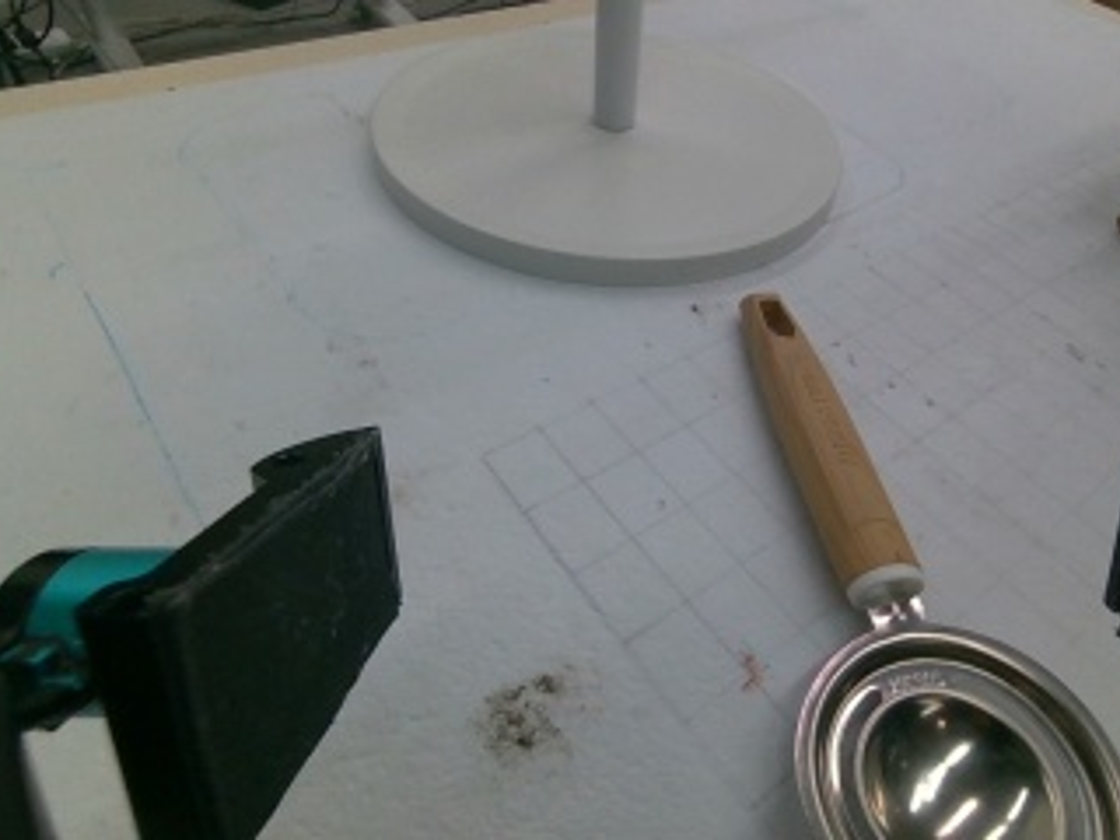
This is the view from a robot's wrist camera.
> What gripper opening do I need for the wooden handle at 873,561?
2.1 centimetres
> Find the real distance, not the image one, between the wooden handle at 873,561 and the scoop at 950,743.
4.5 centimetres
